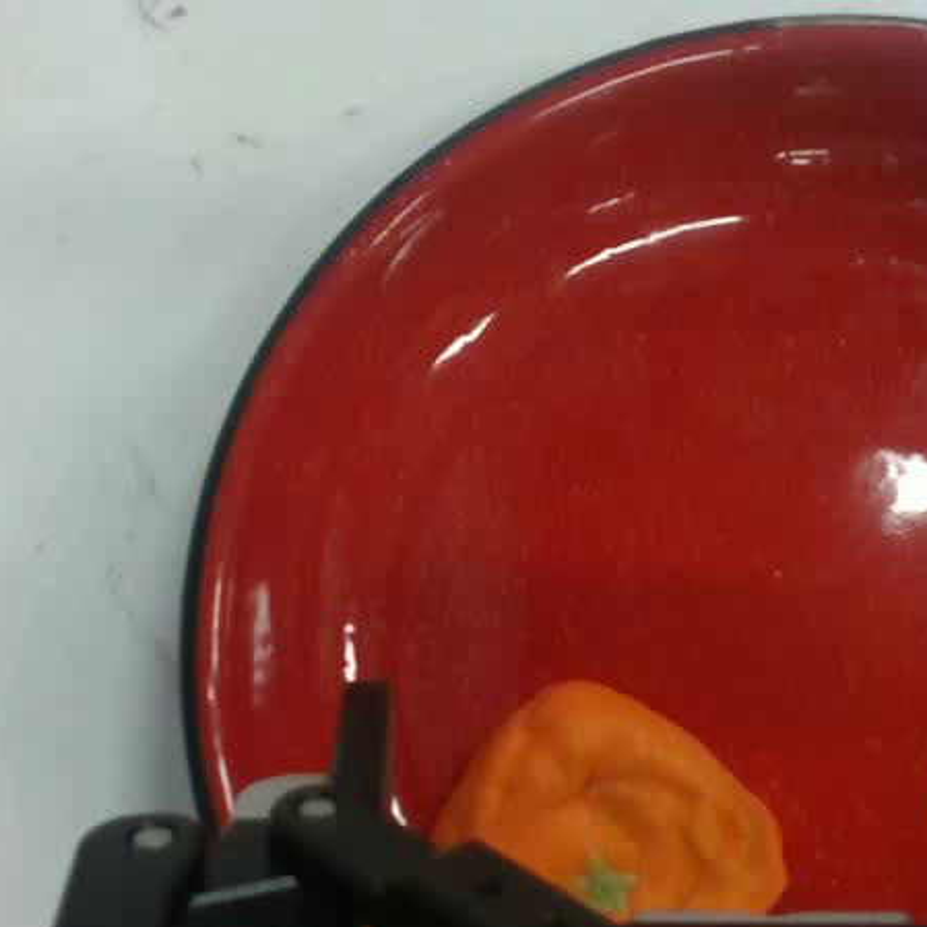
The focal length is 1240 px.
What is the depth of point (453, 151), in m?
0.26
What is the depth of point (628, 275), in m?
0.28
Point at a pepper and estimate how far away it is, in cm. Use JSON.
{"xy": [616, 816], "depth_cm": 20.1}
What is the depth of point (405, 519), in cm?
26.7
